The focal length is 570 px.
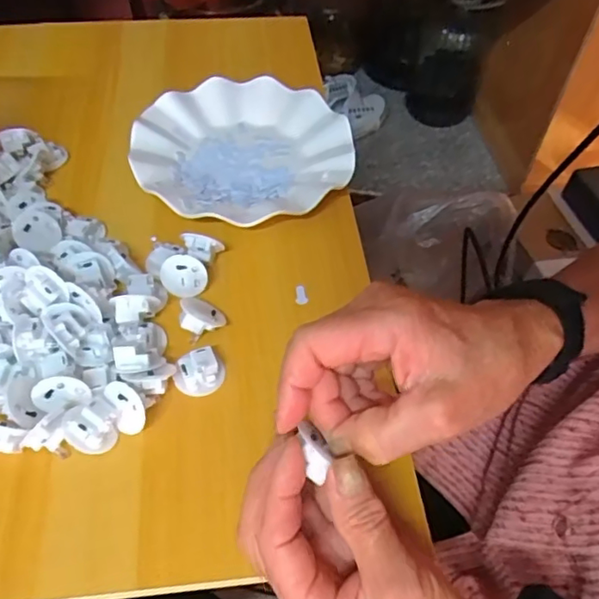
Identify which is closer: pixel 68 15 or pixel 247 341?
pixel 247 341

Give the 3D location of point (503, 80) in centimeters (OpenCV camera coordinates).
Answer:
(41.5, -44.6, 116.2)

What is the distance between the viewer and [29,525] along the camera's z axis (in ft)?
1.028

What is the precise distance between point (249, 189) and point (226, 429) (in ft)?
0.680

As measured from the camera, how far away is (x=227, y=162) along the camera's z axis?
49.7cm

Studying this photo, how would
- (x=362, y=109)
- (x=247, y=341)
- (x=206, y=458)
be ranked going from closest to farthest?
(x=206, y=458) → (x=247, y=341) → (x=362, y=109)

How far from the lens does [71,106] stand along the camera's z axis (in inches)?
22.57

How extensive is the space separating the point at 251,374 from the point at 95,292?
0.115m

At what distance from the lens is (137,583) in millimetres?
297

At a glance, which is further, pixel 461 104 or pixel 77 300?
pixel 461 104

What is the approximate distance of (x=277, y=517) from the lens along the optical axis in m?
0.257

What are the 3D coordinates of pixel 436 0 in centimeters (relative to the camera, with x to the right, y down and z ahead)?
(28.1, -61.3, 116.8)

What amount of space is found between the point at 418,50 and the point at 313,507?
3.958ft

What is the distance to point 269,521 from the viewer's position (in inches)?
10.16

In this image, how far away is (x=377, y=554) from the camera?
25.0 cm

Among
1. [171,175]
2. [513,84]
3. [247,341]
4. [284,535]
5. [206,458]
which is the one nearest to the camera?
[284,535]

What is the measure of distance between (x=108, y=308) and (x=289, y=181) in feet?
0.618

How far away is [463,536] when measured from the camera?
43.9 cm

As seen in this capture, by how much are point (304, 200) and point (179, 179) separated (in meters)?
0.104

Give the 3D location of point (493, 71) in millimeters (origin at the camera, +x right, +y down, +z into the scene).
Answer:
(402, -474, 1182)

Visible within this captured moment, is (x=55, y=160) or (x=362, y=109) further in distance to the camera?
(x=362, y=109)

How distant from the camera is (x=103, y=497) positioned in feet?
1.059

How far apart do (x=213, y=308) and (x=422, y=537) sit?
196 millimetres
